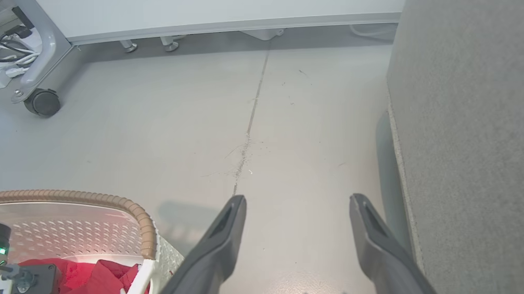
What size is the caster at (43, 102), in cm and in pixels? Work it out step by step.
Physical span ≈ 6.2 cm
Endpoints: (33, 113), (55, 91)
Apparent span = √((55 − 33)² + (113 − 91)²) = 31 px
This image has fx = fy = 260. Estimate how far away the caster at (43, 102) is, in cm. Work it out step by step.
Depth = focal length × physical span / apparent span = 260 × 6.2 / 31 = 52.0 cm
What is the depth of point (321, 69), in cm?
54.6
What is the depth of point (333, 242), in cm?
34.3
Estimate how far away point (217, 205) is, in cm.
38.8
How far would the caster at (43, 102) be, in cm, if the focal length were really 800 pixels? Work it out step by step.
Depth = focal length × physical span / apparent span = 800 × 6.2 / 31 = 160.0 cm
